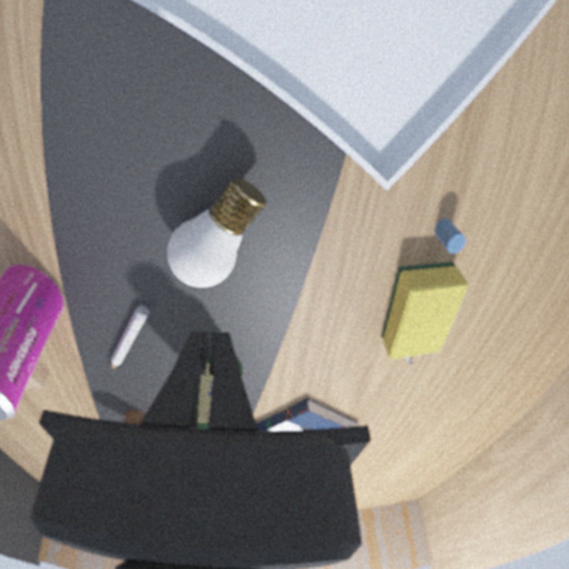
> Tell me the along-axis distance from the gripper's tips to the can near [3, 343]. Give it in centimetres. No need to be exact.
about 3 centimetres
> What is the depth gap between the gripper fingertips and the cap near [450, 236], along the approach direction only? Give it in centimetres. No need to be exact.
about 10 centimetres
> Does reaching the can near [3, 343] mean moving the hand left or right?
left
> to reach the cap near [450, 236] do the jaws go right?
yes
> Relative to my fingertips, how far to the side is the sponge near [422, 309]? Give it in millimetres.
158 millimetres right
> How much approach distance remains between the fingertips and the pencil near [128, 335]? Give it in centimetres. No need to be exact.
about 11 centimetres
